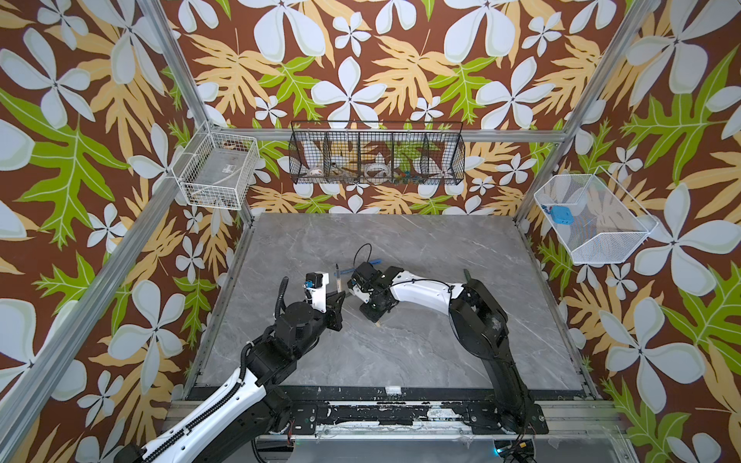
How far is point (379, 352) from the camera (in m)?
0.871
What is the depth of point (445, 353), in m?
0.868
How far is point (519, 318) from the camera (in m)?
0.943
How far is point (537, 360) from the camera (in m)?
0.852
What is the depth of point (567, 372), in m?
0.836
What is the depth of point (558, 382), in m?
0.817
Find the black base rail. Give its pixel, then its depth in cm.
(315, 410), 76.6 cm
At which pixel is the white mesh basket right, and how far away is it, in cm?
(576, 206), 90.3 cm
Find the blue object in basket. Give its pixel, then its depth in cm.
(562, 215), 86.9 cm
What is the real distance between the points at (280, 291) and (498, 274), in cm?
84.0
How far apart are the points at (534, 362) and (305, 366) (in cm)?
69.0
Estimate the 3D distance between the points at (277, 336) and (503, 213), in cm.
110.1
